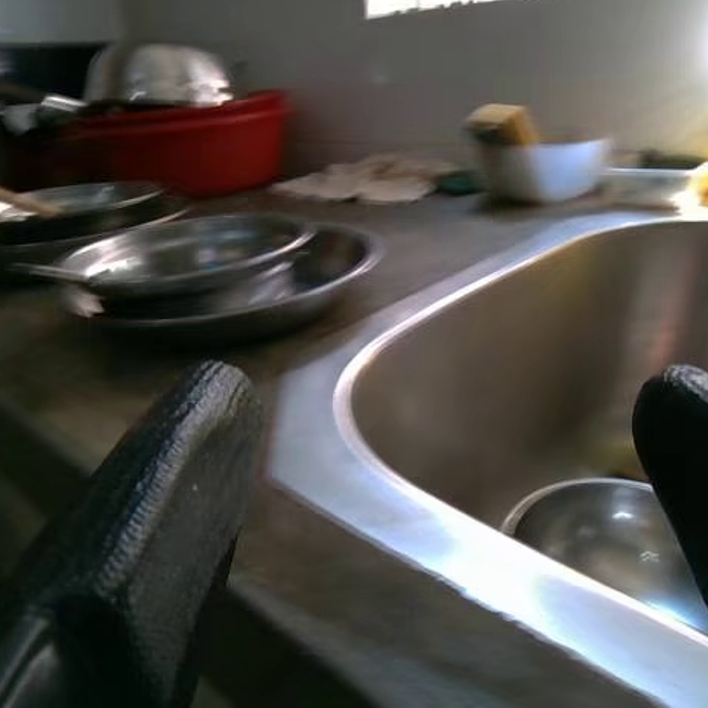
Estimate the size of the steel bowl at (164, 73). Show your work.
Physical span ≈ 17.6 cm
Opposite edges: (89, 70), (229, 77)
Apparent span = sqrt((229 - 89)^2 + (77 - 70)^2) = 140 px
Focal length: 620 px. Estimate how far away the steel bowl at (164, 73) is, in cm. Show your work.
Depth = focal length * physical span / apparent span = 620 * 17.6 / 140 = 77.9 cm
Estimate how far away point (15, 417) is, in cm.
27.5
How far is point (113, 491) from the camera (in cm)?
6.5
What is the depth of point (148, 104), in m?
0.75
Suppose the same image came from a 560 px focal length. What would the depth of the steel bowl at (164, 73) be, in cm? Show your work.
Depth = focal length * physical span / apparent span = 560 * 17.6 / 140 = 70.4 cm
